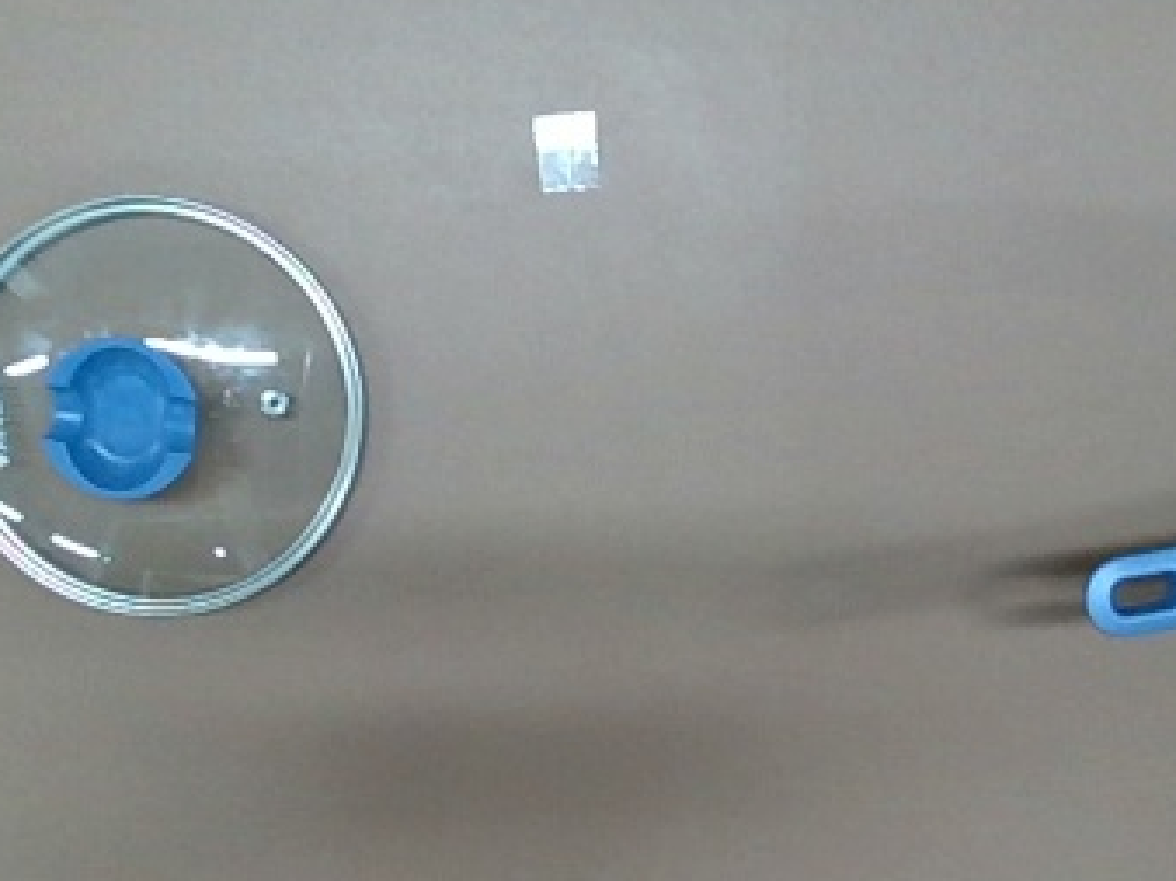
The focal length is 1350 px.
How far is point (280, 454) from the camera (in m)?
0.56
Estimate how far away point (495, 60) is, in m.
0.55
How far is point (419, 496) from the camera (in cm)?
56.8
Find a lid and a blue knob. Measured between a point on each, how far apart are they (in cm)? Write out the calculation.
Lid: at (151, 377), depth ≈ 50.7 cm
Blue knob: at (120, 437), depth ≈ 51.1 cm
Difference in the image plane ≈ 2.6 cm
Depth difference = 51.1 − 50.7 = 0.4 cm
Straight-line distance = √(difference in the image plane² + depth difference²) = √(2.6² + 0.4²) = 2.6 cm
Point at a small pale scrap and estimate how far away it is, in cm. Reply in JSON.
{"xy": [561, 134], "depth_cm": 55.1}
